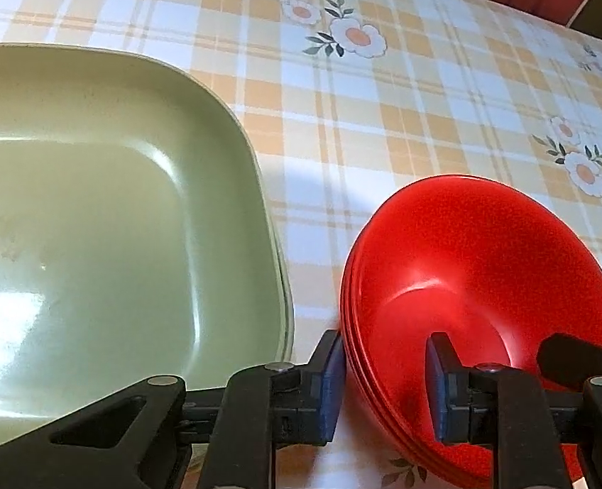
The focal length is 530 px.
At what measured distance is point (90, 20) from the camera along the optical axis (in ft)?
0.850

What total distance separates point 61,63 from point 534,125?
295mm

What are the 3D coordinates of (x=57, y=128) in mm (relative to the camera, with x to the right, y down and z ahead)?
(-96, -43, 188)

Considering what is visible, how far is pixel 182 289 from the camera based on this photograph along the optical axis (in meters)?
0.188

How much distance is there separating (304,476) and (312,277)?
83 millimetres

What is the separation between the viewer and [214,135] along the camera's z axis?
195mm

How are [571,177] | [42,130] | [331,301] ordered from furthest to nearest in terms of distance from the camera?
[571,177]
[331,301]
[42,130]

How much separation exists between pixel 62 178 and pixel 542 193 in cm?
26.2

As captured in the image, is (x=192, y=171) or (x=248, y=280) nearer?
(x=248, y=280)

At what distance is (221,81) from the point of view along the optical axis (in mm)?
266

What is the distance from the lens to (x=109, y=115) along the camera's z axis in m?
0.194

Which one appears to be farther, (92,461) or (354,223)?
(354,223)

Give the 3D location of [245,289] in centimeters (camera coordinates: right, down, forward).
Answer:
(-1.9, 1.5, 17.9)

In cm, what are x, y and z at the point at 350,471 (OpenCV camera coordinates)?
(1.6, 8.5, 18.6)

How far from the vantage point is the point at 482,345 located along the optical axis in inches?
8.29

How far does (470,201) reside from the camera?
0.200m

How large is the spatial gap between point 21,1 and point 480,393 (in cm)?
30.0

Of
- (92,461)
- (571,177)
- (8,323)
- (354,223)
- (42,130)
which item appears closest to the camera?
(92,461)

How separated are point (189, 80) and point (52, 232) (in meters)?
0.076

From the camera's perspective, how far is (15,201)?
175 mm

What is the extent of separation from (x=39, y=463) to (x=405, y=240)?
16.0cm

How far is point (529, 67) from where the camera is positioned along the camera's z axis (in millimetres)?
374
